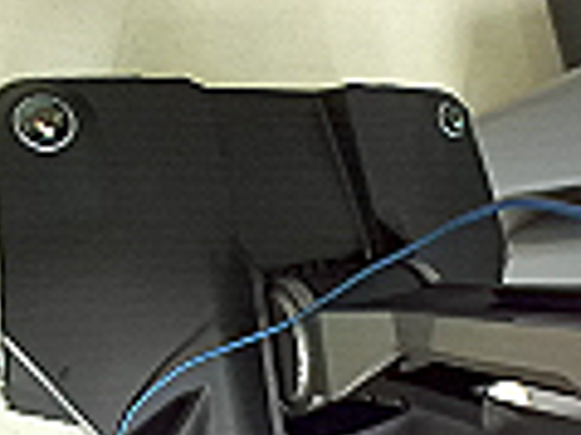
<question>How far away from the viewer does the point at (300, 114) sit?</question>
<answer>about 60.7 cm</answer>
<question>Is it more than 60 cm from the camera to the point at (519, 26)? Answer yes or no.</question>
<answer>yes</answer>
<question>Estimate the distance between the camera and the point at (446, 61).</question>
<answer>about 110.2 cm</answer>
